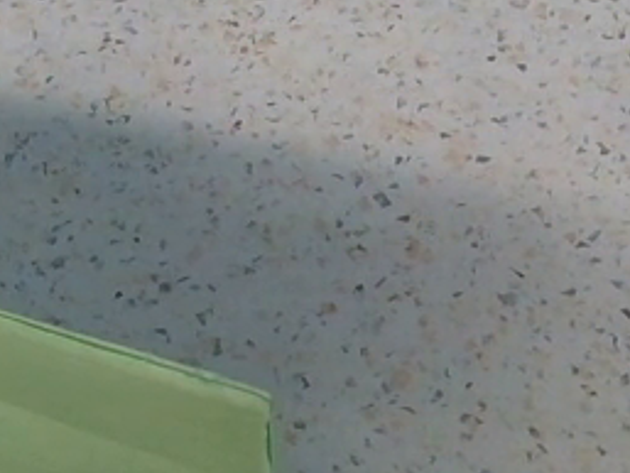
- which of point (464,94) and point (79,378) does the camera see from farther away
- Point (464,94)
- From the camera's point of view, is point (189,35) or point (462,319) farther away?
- Point (189,35)
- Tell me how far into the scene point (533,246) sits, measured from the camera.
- ~9.4 inches
